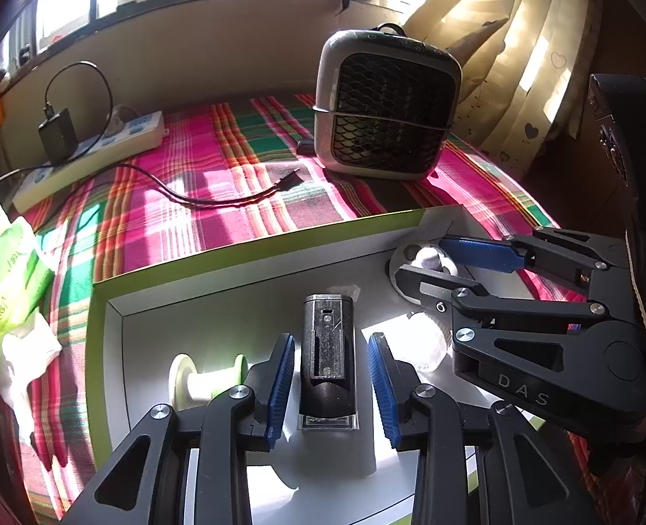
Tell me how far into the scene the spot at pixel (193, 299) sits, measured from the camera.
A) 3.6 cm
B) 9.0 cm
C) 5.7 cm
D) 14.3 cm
D
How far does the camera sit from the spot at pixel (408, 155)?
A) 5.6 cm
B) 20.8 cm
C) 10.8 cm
B
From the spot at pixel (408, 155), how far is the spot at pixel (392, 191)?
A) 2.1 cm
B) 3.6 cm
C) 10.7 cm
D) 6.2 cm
B
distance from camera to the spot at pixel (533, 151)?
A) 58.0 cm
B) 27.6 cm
A
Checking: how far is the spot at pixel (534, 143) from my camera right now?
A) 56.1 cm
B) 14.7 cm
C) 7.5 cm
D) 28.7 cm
A
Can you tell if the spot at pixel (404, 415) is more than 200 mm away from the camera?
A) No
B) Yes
A
